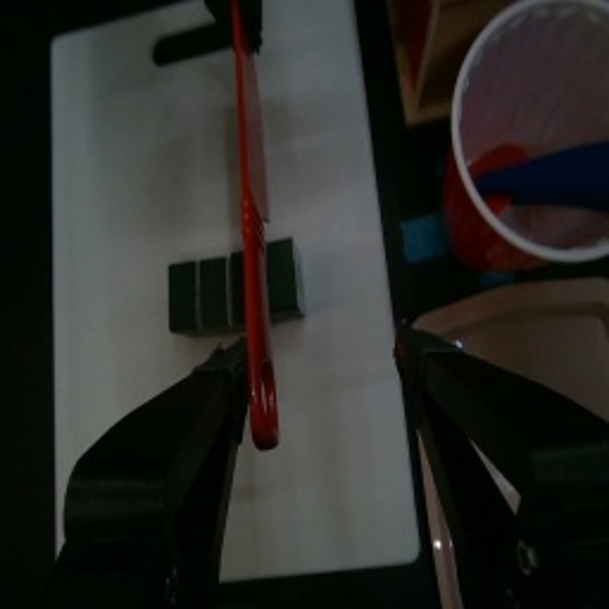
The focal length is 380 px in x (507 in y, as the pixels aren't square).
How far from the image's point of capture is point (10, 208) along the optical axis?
0.335m

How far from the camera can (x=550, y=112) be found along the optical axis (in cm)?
22.3

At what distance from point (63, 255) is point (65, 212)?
0.029 metres

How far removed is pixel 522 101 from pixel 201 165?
23.9cm

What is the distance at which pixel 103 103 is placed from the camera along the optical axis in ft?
1.108

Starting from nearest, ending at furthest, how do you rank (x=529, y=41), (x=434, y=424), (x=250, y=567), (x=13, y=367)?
(x=434, y=424) < (x=529, y=41) < (x=250, y=567) < (x=13, y=367)

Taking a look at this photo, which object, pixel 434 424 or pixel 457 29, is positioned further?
pixel 457 29

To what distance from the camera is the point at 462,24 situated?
8.65 inches

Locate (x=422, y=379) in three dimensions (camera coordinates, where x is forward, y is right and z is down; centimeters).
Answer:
(12.0, 3.7, 1.8)

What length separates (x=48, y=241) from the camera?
0.326 m

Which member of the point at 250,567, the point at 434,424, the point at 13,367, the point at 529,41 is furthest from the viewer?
the point at 13,367

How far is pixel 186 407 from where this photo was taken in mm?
91

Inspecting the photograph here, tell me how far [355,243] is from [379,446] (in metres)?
0.115

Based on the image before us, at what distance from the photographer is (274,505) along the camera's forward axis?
10.71 inches

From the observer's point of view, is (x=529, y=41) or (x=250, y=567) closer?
(x=529, y=41)

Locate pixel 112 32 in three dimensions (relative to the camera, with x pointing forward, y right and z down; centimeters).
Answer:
(34.7, -18.2, -19.1)

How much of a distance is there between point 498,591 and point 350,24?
32.7 centimetres

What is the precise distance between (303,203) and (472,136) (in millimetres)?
127

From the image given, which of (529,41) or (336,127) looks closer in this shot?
(529,41)

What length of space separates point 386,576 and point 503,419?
0.216 meters

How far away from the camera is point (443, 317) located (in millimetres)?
270

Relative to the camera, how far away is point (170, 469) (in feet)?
0.237

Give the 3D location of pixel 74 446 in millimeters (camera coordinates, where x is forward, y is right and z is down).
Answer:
(297, -186, 86)
